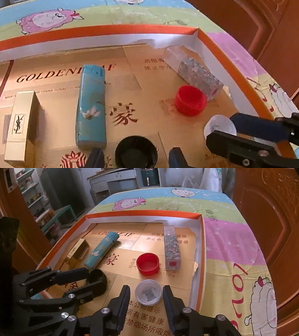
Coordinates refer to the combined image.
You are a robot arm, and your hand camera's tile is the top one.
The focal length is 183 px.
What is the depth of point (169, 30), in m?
0.23
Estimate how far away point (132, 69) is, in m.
0.20
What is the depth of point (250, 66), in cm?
26.7
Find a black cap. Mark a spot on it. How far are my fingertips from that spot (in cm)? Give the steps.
Where the fingertips would meet: pixel (137, 152), depth ~ 13.1 cm
Black cap: pixel (135, 155), depth ~ 12.9 cm
Ahead = object depth - fingertip depth = 12.9 - 13.1 = -0.2 cm
Right of the fingertips ~ -0.1 cm
Down from the fingertips ~ 0.2 cm
Straight-line distance = sqrt(ahead**2 + right**2 + down**2) = sqrt((-0.2)**2 + (-0.1)**2 + 0.2**2) = 0.3 cm
